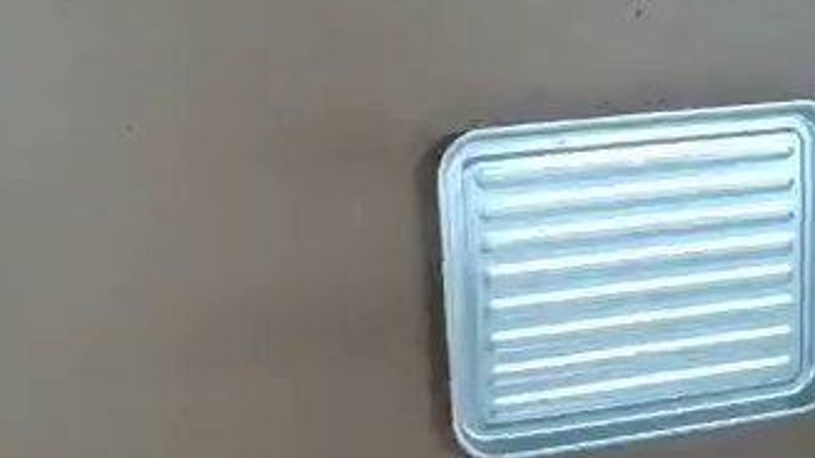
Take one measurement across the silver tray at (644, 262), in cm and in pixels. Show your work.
Real size: about 19.8 cm
Edge pixels: (632, 115), (660, 435)
Apparent size = sqrt((660 - 632)^2 + (435 - 115)^2) = 321 px
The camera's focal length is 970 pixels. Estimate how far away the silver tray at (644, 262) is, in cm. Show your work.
Depth = focal length * real size / apparent size = 970 * 19.8 / 321 = 59.8 cm
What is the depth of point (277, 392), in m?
0.56
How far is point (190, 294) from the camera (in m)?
0.54
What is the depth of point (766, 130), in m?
0.59
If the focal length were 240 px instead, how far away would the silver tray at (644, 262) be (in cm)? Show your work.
Depth = focal length * real size / apparent size = 240 * 19.8 / 321 = 14.8 cm
